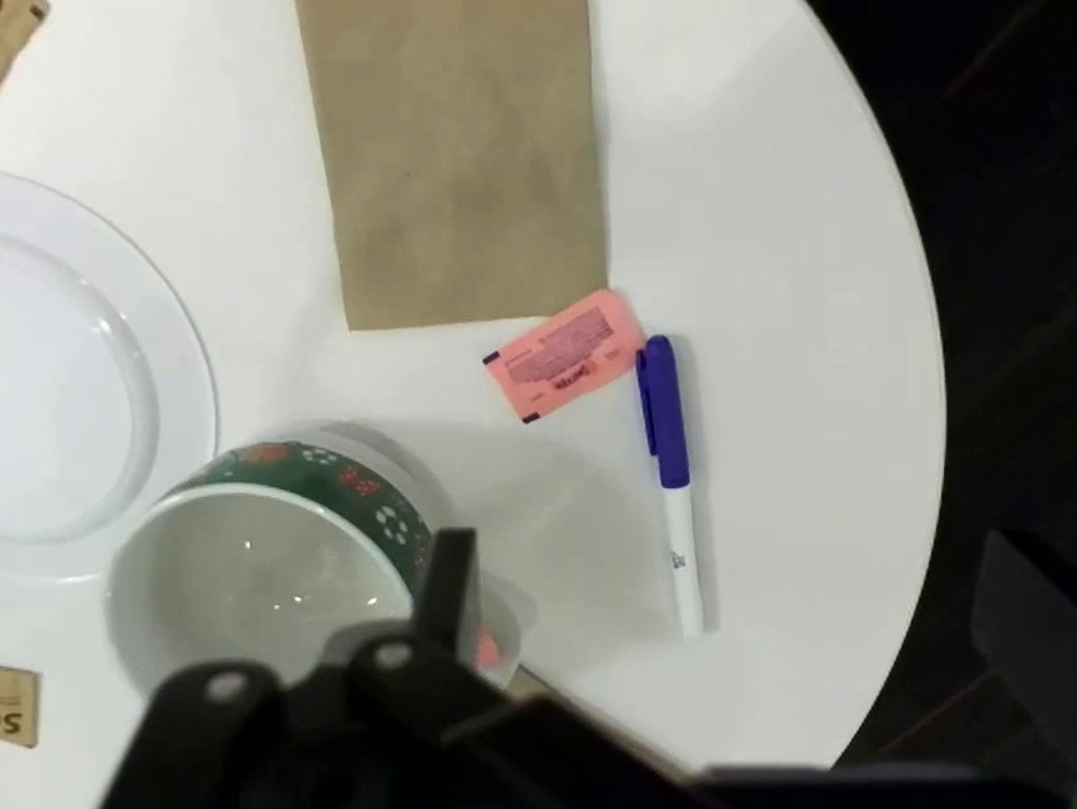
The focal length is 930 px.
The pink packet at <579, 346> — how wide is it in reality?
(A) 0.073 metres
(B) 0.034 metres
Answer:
B
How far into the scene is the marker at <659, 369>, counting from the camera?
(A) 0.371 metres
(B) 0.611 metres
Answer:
A
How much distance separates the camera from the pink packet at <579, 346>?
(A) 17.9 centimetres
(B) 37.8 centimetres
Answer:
B
